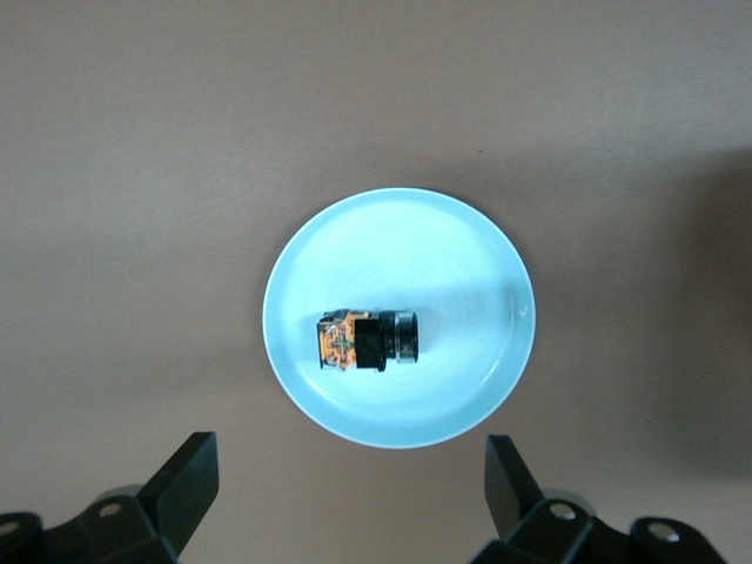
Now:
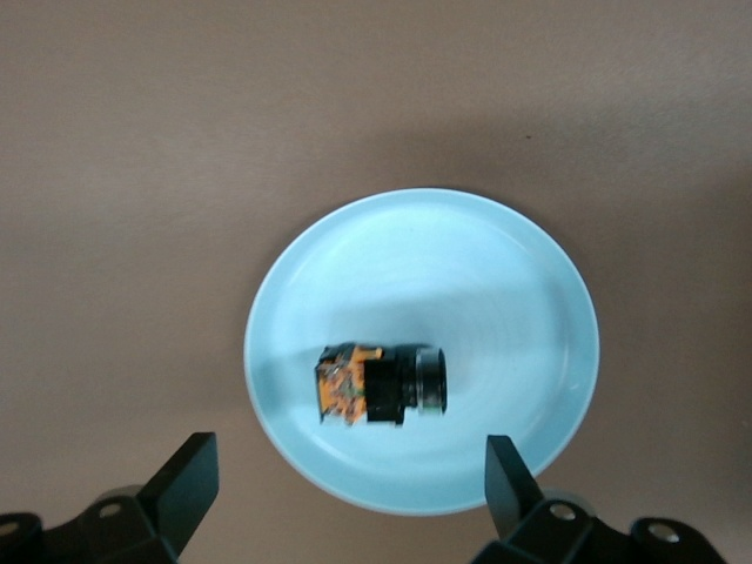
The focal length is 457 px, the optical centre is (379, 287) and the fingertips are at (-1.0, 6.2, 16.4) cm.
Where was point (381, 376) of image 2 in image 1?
[367, 331]
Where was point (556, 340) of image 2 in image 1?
[504, 309]
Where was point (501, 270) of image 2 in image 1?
[462, 253]
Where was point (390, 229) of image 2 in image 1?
[377, 219]
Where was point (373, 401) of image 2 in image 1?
[361, 351]
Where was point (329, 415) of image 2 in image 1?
[327, 362]
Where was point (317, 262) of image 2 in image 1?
[320, 245]
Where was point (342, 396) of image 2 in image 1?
[337, 347]
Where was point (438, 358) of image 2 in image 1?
[412, 319]
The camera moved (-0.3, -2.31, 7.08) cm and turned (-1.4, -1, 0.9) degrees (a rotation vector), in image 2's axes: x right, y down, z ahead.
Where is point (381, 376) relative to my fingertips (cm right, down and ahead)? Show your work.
In image 1: (367, 331)
Lens distortion: small
Without the rotation = (367, 331) rotated by (1.4, 1, -0.9) degrees = (376, 320)
Disparity in y = 320 − 376 = -56 px
Pixels from centre = 320 − 287 = 33 px
Depth = (focal length × move down − pixels from centre × move ahead) / disparity = (457 × (-2.31) − 33 × 7.08) / (-56) = (-1055.67 − 233.64) / (-56) = -1289.31 / (-56) = 23.0 cm
Right of the camera = (x − centre x) × depth / focal length = (381 − 379) × 23.0 / 457 = 0.1 cm
Down from the camera = (y − centre y) × depth / focal length = (376 − 287) × 23.0 / 457 = 4.5 cm
From the fingertips = (right, down, depth) − fingertips = (0.1, 4.5, 23.0) − (-1.0, 6.2, 16.4) = (1.1, -1.7, 6.6) cm
If I closed now, would that point be between the fingertips? no
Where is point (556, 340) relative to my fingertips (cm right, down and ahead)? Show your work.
In image 1: (504, 309)
Lens distortion: small
Without the rotation = (504, 309) rotated by (1.4, 1, -0.9) degrees = (513, 296)
Disparity in y = 296 − 340 = -44 px
Pixels from centre = 296 − 287 = 9 px
Depth = (focal length × move down − pixels from centre × move ahead) / disparity = (457 × (-2.31) − 9 × 7.08) / (-44) = (-1055.67 − 63.72) / (-44) = -1119.39 / (-44) = 25.4 cm
Right of the camera = (x − centre x) × depth / focal length = (556 − 379) × 25.4 / 457 = 9.8 cm
Down from the camera = (y − centre y) × depth / focal length = (340 − 287) × 25.4 / 457 = 2.9 cm
From the fingertips = (right, down, depth) − fingertips = (9.8, 2.9, 25.4) − (-1.0, 6.2, 16.4) = (10.8, -3.3, 9.0) cm
If I closed now, would that point be between the fingertips? no
